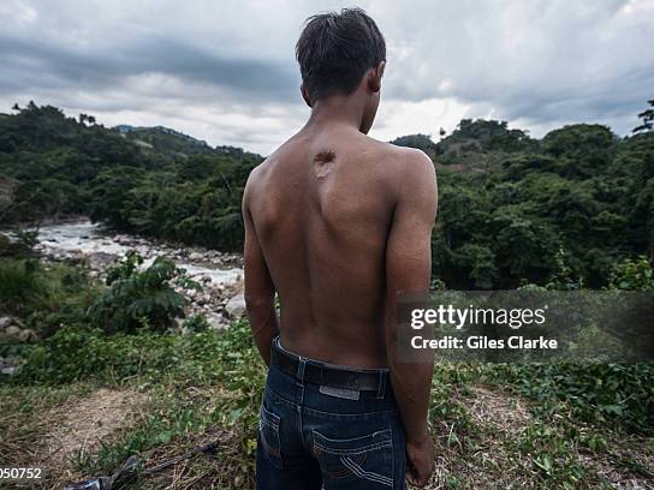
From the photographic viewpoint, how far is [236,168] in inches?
1058

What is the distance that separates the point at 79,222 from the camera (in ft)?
91.7

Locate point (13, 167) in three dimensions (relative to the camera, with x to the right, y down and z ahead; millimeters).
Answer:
(-22288, -5525, 28713)

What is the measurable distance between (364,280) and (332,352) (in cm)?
23

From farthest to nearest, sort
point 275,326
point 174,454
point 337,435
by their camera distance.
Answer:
point 174,454 > point 275,326 > point 337,435

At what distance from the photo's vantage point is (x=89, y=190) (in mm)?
26934

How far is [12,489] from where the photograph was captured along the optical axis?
2.21 m

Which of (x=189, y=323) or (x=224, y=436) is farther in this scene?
(x=189, y=323)

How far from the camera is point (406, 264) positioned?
3.14ft

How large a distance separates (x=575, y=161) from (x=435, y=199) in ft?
85.5

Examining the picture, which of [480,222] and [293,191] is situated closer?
[293,191]

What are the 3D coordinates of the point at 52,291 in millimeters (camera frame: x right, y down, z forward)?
(-6227, 1049, 9138)

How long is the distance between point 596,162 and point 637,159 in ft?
17.0

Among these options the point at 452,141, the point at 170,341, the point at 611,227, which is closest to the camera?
the point at 170,341

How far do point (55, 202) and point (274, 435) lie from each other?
27.9m

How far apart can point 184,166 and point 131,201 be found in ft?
30.0

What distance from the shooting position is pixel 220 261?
19441mm

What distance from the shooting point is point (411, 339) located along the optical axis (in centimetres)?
104

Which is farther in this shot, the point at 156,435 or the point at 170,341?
the point at 170,341

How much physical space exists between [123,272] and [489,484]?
5768mm

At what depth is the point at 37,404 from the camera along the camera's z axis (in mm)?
3145

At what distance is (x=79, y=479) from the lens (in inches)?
87.6

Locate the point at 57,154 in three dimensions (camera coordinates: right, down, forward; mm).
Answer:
(-23754, -7999, 35477)
